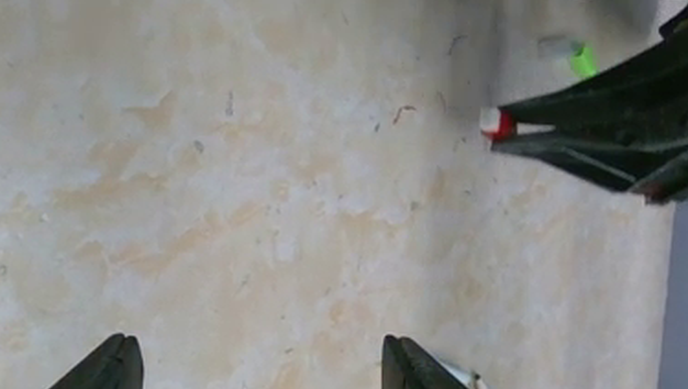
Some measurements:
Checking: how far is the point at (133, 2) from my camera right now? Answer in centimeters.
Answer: Depth: 31.2 cm.
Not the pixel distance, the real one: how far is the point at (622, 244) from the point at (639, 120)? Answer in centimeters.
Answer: 33.1 cm
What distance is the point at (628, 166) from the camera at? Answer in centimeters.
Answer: 44.6 cm, roughly.
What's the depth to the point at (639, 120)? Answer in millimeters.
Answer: It's 415 mm away.
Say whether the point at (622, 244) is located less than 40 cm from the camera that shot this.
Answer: no
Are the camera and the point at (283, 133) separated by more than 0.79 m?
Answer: no
